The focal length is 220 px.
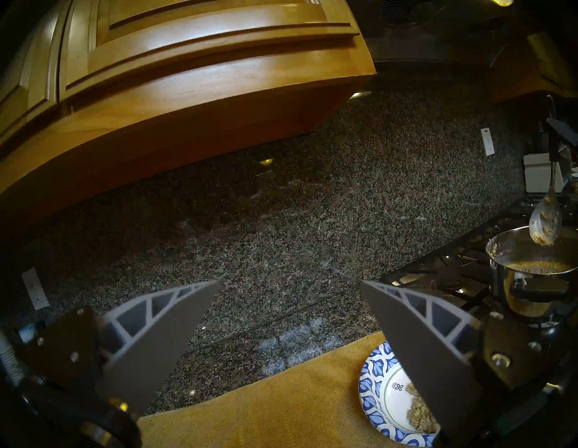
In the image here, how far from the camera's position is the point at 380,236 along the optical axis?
0.646m

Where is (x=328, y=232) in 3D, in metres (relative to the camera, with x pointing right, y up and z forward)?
(0.111, -0.022, 0.604)

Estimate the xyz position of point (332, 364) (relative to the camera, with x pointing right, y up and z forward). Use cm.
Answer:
(7.9, -25.1, 37.2)

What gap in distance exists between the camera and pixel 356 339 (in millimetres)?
431

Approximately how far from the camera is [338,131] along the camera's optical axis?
0.588 metres

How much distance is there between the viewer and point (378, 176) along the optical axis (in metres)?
0.629

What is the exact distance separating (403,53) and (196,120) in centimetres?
65.0

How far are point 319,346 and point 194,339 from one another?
0.326m

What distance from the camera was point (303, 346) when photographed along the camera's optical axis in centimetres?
45.9

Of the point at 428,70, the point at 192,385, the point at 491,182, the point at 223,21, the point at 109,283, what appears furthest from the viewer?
the point at 491,182

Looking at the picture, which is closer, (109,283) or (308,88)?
(308,88)

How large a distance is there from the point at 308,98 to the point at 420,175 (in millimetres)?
512

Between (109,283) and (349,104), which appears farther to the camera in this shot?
(349,104)

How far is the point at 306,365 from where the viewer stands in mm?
389

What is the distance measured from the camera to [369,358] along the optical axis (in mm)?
308

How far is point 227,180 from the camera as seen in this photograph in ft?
1.735

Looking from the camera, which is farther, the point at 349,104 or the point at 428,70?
the point at 428,70

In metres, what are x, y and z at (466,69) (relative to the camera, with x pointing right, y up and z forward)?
(0.720, 0.627, 0.697)

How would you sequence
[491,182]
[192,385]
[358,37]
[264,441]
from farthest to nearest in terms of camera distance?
[491,182]
[192,385]
[358,37]
[264,441]

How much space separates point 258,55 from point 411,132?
0.582 meters

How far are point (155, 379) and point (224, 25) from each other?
344 mm

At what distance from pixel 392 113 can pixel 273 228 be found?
1.648 ft

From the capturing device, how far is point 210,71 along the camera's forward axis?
24.9 cm
